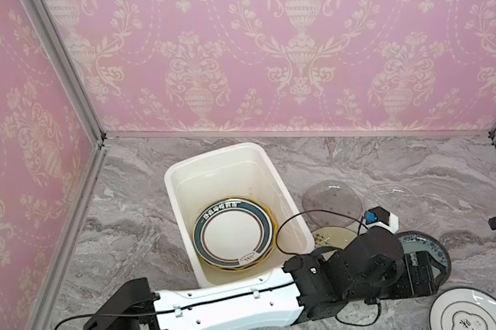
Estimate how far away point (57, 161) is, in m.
1.07
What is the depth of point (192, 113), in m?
1.22
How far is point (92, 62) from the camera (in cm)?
108.1
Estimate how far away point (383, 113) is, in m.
1.22
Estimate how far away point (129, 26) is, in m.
1.01
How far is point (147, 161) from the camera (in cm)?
117.5
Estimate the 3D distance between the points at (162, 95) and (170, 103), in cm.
3.2
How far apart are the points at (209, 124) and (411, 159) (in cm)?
59.8
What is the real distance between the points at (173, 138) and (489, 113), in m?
0.93
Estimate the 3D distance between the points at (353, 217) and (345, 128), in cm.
62.5
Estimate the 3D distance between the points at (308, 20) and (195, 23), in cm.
27.0
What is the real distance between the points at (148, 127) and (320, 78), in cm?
53.4
